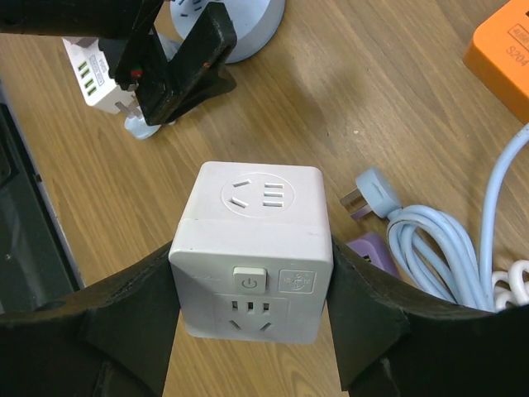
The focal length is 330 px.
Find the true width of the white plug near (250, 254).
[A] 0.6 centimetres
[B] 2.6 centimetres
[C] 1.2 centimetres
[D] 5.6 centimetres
[D]
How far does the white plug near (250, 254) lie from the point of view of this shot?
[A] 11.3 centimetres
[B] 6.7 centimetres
[A]
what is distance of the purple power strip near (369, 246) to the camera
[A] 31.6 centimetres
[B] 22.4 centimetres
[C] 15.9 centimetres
[B]
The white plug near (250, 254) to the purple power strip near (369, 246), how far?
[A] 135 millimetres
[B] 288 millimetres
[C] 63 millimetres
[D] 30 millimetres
[A]
